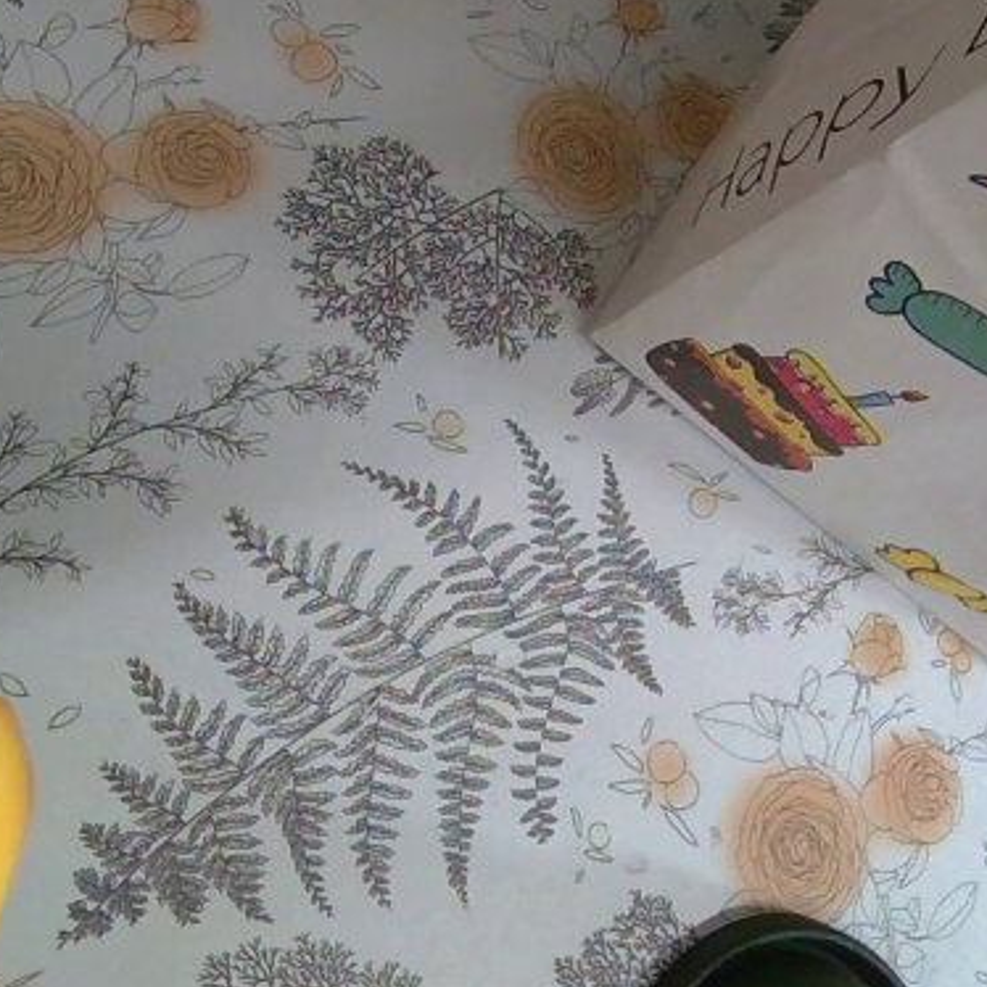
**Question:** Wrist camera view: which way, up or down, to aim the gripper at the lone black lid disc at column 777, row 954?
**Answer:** down

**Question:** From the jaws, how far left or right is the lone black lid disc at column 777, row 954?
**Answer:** right 0.060 m

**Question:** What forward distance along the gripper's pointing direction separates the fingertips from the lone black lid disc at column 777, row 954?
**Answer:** about 0.089 m

